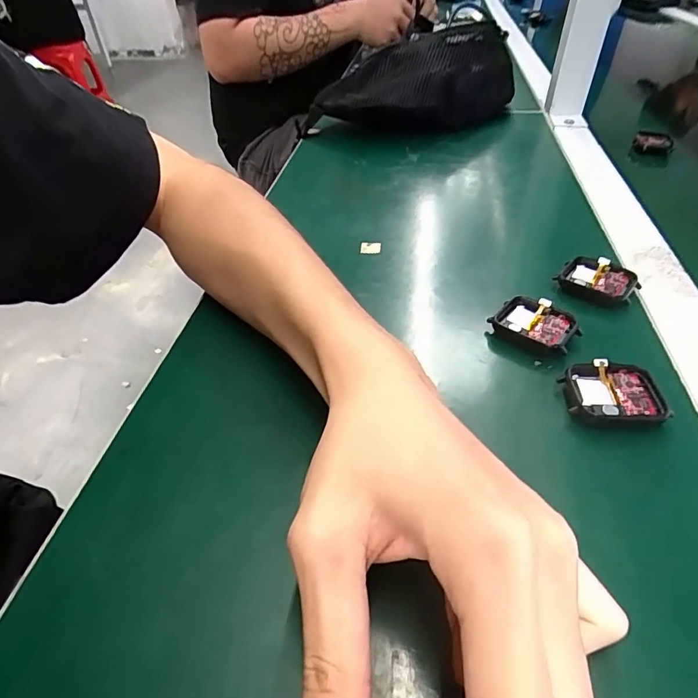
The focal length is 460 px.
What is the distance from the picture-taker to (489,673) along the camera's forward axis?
0.368 feet

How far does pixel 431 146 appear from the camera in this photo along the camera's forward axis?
1.724ft

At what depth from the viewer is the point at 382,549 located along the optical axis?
5.84 inches

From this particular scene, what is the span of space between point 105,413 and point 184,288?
52.6cm

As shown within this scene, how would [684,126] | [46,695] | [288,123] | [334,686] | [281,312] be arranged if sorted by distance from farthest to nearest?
[684,126], [288,123], [281,312], [46,695], [334,686]

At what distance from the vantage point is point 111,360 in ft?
4.502

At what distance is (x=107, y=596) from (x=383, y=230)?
30.7cm

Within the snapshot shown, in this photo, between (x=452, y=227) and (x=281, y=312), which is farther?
(x=452, y=227)

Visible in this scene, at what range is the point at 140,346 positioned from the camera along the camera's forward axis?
1.404 metres

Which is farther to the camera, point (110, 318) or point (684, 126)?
point (684, 126)

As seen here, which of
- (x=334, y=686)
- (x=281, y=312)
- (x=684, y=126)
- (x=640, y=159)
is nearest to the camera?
(x=334, y=686)

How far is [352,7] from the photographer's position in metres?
0.845

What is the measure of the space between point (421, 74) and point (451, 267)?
0.277 m

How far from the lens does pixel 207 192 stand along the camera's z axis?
0.309 metres

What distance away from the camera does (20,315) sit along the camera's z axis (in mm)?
1489

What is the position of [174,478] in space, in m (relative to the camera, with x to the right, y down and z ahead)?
(-0.085, 0.063, 0.223)

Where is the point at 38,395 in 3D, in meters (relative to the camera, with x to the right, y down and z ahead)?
(-0.863, 0.130, 1.275)

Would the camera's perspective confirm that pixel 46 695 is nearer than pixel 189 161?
Yes

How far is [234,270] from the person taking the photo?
27.3 centimetres

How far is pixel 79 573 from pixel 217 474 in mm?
66

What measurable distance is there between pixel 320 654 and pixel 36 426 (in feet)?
4.507

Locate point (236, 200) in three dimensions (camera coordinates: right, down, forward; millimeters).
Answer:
(-74, -98, 302)

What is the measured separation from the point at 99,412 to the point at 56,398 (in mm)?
133
